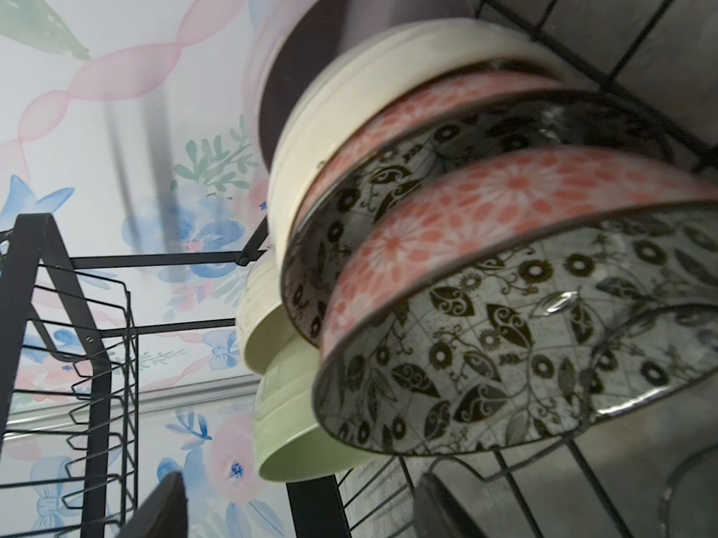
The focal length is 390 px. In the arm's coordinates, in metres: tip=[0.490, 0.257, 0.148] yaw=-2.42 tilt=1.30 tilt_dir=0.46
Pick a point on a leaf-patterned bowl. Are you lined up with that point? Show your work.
Leaf-patterned bowl: at (521, 351)
Going straight down, the gripper lands at: (689, 415)
Error right in the image ≈ -0.048 m
Error up in the image ≈ 0.004 m
Image right, in the arm's axes = (cos(yaw), sin(yaw)) = (cos(-2.42), sin(-2.42)) = (-0.751, -0.661)
Image up, in the arm's axes = (-sin(yaw), cos(yaw)) = (0.661, -0.751)
Move = error right × image right + error up × image up = -0.048 × (-0.751, -0.661) + 0.004 × (0.661, -0.751) = (0.039, 0.029) m
New position = tip + move = (0.490, 0.257) + (0.039, 0.029) = (0.529, 0.286) m
Distance to move = √(0.039² + 0.029²) = 0.049 m
Lined up (within 0.02 m)? 0.049 ≥ 0.02, so no
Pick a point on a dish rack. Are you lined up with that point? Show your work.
Dish rack: at (318, 516)
Going straight down, the gripper lands at: (689, 415)
Error right in the image ≈ -0.215 m
Error up in the image ≈ -0.211 m
Image right, in the arm's axes = (cos(yaw), sin(yaw)) = (cos(-2.42), sin(-2.42)) = (-0.751, -0.661)
Image up, in the arm's axes = (-sin(yaw), cos(yaw)) = (0.661, -0.751)
Move = error right × image right + error up × image up = -0.215 × (-0.751, -0.661) + (-0.211) × (0.661, -0.751) = (0.022, 0.301) m
New position = tip + move = (0.490, 0.257) + (0.022, 0.301) = (0.512, 0.558) m
Distance to move = √(0.022² + 0.301²) = 0.302 m
Lined up (within 0.02 m)? 0.302 ≥ 0.02, so no
